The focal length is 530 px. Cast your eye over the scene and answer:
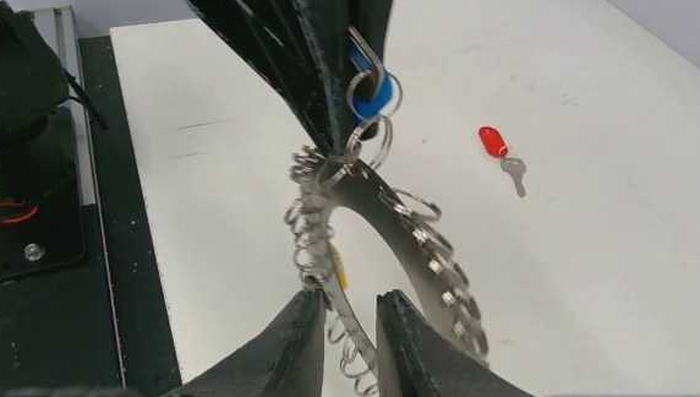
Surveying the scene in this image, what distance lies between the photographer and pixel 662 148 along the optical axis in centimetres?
56.9

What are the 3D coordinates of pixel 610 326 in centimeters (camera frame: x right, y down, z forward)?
(20.4, 10.0, 40.4)

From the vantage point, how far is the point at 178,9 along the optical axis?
2.352ft

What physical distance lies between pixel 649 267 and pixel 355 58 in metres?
0.394

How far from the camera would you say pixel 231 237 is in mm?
436

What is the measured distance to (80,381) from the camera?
340 mm

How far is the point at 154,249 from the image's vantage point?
1.383 ft

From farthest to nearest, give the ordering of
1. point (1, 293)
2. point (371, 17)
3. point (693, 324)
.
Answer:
1. point (693, 324)
2. point (1, 293)
3. point (371, 17)

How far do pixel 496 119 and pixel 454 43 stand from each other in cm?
15.4

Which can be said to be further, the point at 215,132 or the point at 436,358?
the point at 215,132

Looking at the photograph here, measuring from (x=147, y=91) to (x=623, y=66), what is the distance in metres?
0.578

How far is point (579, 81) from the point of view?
2.129 ft

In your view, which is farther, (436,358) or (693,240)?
(693,240)

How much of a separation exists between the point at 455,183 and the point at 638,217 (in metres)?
0.174

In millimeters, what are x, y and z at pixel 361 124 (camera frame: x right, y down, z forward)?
(4, -25, 184)

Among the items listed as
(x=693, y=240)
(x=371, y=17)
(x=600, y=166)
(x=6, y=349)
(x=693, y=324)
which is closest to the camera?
(x=371, y=17)

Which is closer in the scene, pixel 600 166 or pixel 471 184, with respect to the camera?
pixel 471 184

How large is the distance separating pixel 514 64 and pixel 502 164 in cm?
19.6

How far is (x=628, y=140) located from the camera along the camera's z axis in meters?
0.576

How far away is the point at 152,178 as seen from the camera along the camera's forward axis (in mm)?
475

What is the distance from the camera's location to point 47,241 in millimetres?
409

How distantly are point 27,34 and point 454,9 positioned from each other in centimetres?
54.7

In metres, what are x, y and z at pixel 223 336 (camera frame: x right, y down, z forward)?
(-0.090, 0.098, 0.372)
